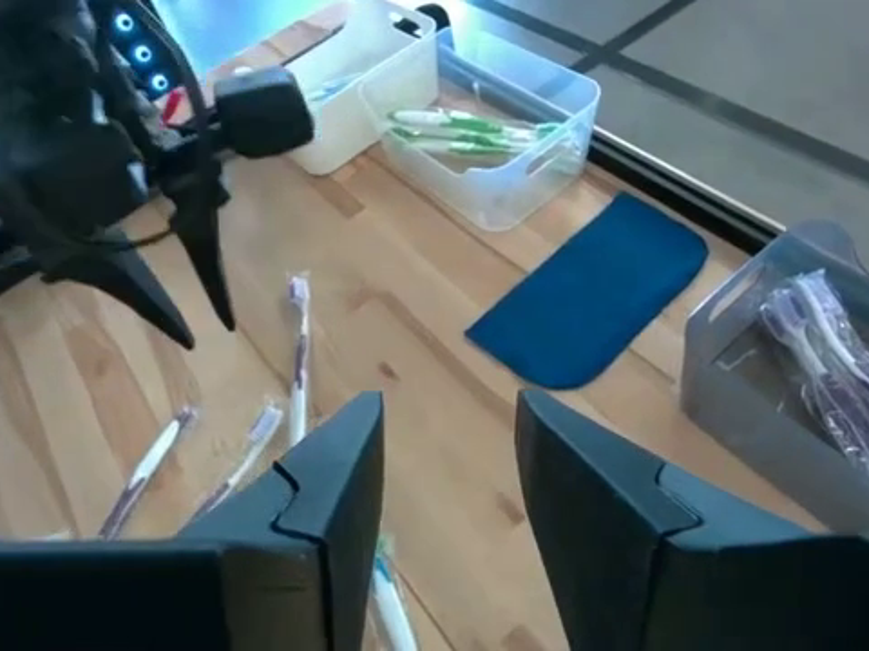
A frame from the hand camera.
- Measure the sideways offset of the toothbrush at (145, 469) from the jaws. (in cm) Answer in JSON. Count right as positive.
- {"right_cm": -21.2}
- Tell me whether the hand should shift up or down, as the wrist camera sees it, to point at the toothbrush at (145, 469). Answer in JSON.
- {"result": "down"}
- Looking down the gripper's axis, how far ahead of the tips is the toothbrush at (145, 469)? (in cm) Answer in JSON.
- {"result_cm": 28.8}
